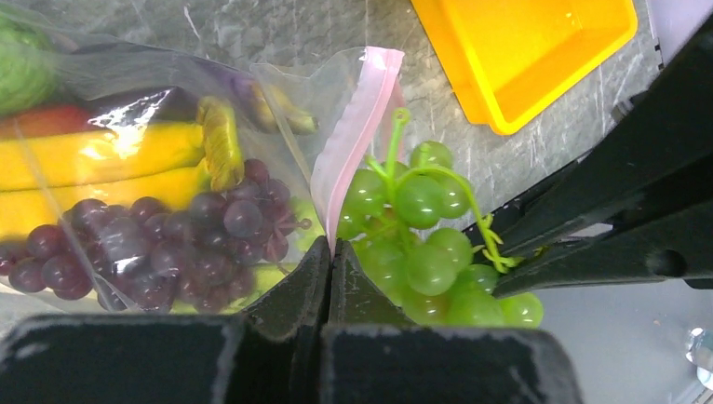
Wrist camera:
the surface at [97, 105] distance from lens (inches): 10.4
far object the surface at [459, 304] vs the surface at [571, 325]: surface at [571, 325]
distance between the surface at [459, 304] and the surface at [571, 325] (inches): 20.4
